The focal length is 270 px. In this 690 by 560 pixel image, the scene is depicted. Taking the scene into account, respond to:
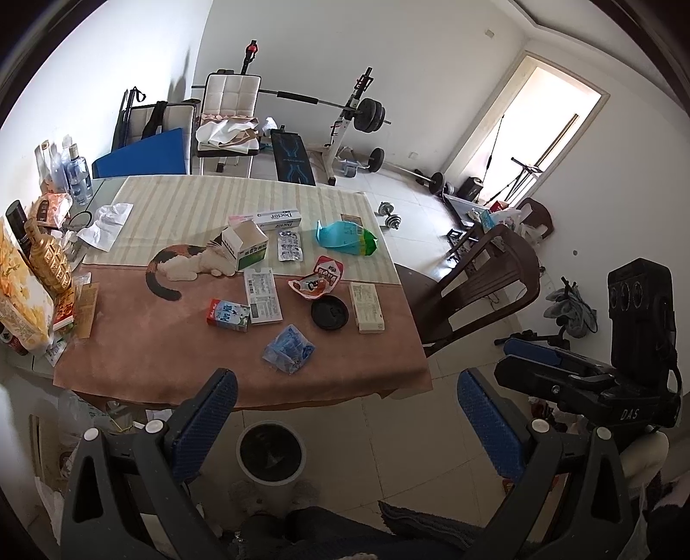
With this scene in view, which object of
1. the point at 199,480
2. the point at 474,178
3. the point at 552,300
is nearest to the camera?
the point at 199,480

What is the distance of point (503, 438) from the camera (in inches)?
2.83

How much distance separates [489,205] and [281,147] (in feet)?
9.821

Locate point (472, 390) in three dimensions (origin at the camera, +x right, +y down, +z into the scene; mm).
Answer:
(53, 41, 95)

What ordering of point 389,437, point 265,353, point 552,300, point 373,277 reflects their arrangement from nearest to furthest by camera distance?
point 265,353
point 373,277
point 389,437
point 552,300

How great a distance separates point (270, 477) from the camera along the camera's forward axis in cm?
72.6

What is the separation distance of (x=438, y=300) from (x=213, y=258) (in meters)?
1.057

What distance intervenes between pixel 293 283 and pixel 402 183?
8.480 feet

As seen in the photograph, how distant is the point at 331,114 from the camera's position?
2054 mm

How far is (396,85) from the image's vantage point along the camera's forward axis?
1937 millimetres

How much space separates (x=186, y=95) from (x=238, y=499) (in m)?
2.637

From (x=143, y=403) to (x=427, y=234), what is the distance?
93.66 inches

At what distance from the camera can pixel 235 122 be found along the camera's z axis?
50.42 inches

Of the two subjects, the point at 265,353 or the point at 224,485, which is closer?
the point at 265,353

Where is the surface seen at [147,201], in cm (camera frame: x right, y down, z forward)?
(-50.6, -22.9, 50.1)

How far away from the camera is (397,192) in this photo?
253.7cm

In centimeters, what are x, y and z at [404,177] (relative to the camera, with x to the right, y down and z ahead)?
(68.1, -132.3, 281.3)

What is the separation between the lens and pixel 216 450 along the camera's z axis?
0.853 meters

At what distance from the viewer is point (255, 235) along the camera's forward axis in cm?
47.9

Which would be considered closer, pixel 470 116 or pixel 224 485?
pixel 224 485

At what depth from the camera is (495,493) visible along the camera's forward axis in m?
1.129

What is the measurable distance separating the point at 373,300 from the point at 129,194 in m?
0.700

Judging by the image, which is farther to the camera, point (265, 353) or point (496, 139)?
point (496, 139)
